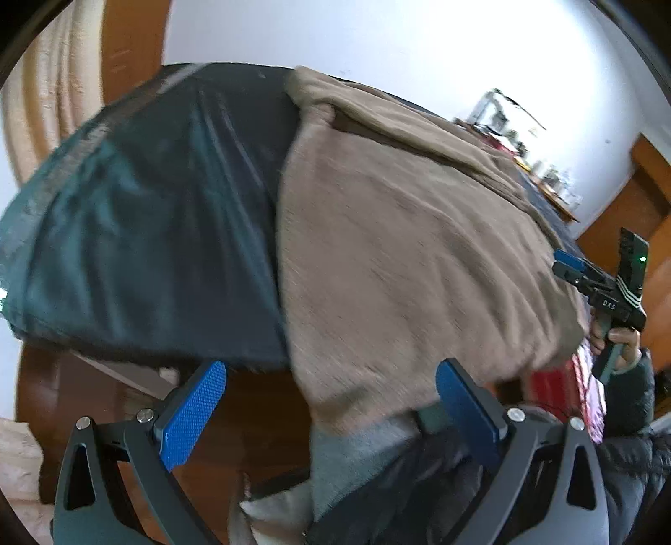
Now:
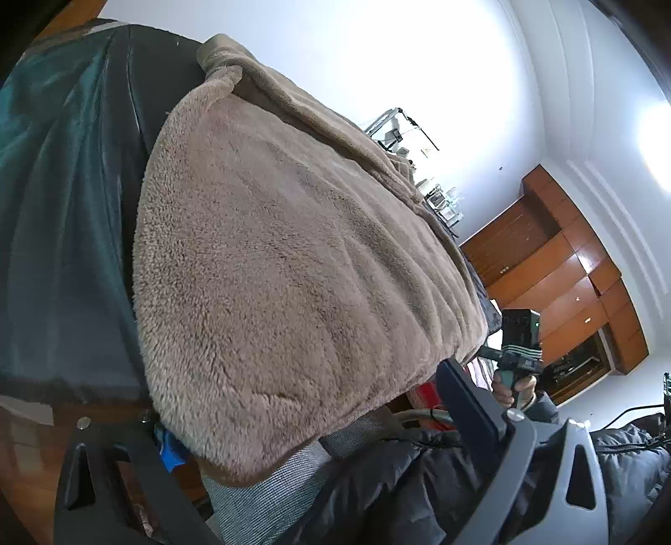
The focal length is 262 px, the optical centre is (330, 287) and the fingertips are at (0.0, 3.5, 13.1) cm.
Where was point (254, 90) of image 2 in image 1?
[348, 121]
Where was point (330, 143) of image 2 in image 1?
[427, 154]
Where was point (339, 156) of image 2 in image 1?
[438, 165]
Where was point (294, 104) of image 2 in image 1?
[387, 127]
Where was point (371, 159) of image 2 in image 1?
[468, 163]
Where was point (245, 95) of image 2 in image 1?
[340, 126]
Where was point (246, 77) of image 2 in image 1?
[339, 113]
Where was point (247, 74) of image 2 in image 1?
[338, 110]
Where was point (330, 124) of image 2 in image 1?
[424, 138]
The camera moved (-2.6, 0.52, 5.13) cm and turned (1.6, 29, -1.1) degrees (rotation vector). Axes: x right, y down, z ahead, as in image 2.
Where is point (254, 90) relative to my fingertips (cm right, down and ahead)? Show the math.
In image 1: (348, 121)
Lens distortion: too large to triangulate
Depth by eye ≈ 18.7 cm
Right of the camera ≈ -7.3 cm
Down from the camera ≈ -18.8 cm
Offset = (right, down, depth) - fingertips = (-7.3, -18.8, 18.7) - (0.0, 3.5, 13.1) = (-7.3, -22.3, 5.6) cm
Would the fingertips close on that exact spot? no
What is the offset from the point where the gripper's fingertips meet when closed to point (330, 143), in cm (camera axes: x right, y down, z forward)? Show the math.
In image 1: (427, 154)
Lens distortion: too large to triangulate
Depth by eye ≈ 26.2 cm
Right of the camera ≈ 0.0 cm
Down from the camera ≈ -16.3 cm
Offset = (right, down, depth) - fingertips = (0.0, -16.3, 26.2) - (0.0, 3.5, 13.1) = (0.0, -19.8, 13.1) cm
Would the fingertips close on that exact spot? no
